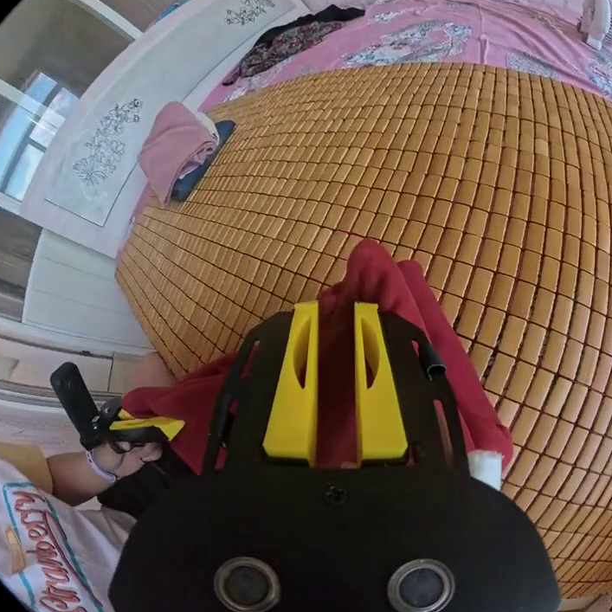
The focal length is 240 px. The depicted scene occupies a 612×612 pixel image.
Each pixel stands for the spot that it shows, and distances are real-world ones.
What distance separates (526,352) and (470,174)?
0.729 feet

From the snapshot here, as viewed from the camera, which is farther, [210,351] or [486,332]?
[210,351]

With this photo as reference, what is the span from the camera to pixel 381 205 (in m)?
0.29

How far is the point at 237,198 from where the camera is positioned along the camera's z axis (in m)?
0.45

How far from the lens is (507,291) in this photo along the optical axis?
0.621ft

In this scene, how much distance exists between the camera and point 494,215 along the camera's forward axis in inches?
8.28

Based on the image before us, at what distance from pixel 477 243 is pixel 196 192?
0.63m

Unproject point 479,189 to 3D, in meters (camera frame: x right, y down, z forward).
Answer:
(0.204, -0.142, 0.225)

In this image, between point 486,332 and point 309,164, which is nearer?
point 486,332

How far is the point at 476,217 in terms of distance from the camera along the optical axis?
0.22 m

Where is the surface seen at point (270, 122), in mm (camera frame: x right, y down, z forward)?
(-97, -433, 486)

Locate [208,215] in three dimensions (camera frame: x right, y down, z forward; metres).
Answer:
(-0.215, -0.191, 0.490)

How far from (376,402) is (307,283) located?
0.826 ft

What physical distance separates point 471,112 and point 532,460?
462 millimetres

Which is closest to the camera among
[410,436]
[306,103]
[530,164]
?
[410,436]

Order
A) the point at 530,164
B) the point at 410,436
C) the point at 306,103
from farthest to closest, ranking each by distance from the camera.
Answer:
1. the point at 306,103
2. the point at 530,164
3. the point at 410,436

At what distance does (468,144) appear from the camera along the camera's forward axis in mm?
242

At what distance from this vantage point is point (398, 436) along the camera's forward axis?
59 millimetres

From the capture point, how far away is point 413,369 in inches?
3.01

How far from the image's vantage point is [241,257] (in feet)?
1.29

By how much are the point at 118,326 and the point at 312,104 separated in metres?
1.45

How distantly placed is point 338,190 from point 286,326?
293 millimetres

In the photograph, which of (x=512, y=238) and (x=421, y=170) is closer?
(x=512, y=238)
